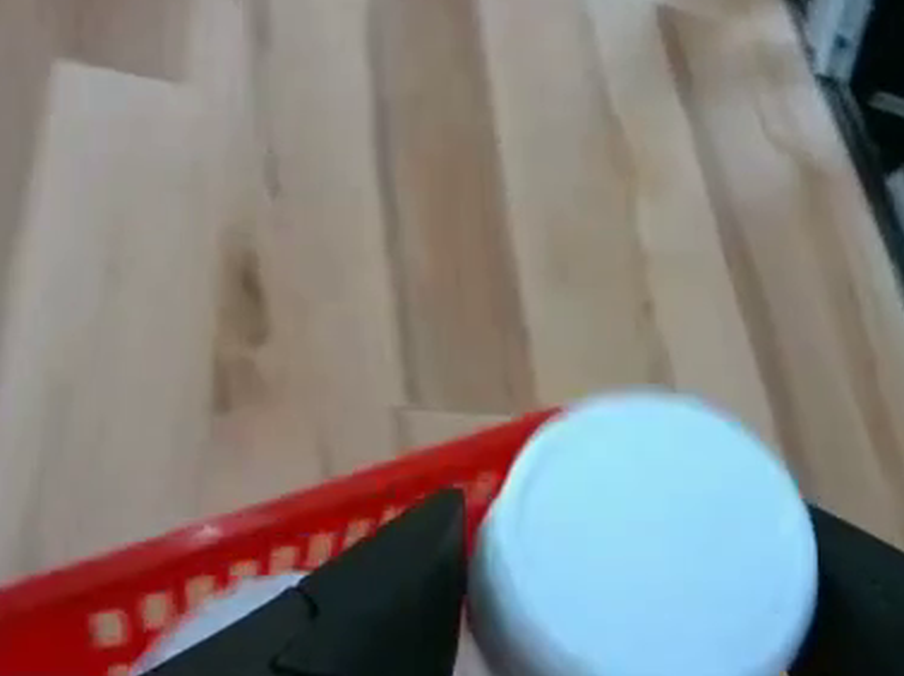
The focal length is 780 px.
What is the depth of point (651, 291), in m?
0.270
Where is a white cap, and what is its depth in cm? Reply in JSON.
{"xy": [641, 574], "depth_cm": 8.1}
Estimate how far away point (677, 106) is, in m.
0.329
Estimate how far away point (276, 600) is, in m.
0.071
